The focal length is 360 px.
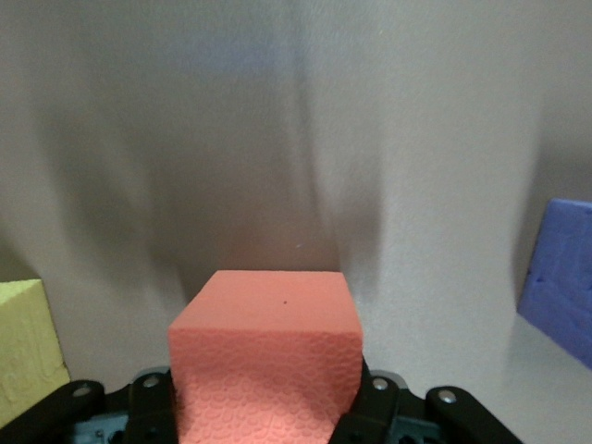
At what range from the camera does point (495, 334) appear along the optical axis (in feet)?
0.58

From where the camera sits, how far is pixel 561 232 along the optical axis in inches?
5.99

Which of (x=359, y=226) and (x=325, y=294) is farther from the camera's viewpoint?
(x=359, y=226)

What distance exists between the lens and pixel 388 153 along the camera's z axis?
0.15 meters

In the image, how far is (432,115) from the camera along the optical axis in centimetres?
15.0

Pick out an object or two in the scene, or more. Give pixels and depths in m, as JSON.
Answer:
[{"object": "purple cube", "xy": [559, 277], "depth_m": 0.151}]

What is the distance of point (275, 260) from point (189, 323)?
0.06 meters

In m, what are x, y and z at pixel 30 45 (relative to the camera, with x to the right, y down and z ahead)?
(-0.106, -0.072, 0.141)

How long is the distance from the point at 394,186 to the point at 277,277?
65mm

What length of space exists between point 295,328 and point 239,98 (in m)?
0.10

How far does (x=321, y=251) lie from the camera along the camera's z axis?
6.51 inches

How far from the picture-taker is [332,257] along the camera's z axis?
16.6 centimetres

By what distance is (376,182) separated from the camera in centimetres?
15.7

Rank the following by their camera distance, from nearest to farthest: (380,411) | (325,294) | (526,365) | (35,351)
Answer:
(380,411)
(325,294)
(35,351)
(526,365)

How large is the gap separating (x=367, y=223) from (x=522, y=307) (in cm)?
8.8

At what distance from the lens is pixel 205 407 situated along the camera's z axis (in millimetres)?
114

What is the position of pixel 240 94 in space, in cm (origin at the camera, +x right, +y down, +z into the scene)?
(-2.4, -5.4, 14.7)

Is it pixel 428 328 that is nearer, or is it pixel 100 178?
pixel 100 178
